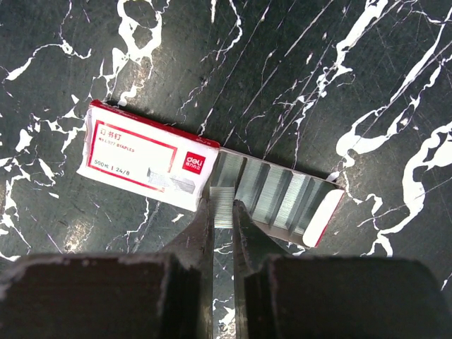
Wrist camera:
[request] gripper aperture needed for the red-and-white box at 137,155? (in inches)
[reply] 1.5 in
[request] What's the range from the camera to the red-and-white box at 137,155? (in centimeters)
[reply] 14.2 cm
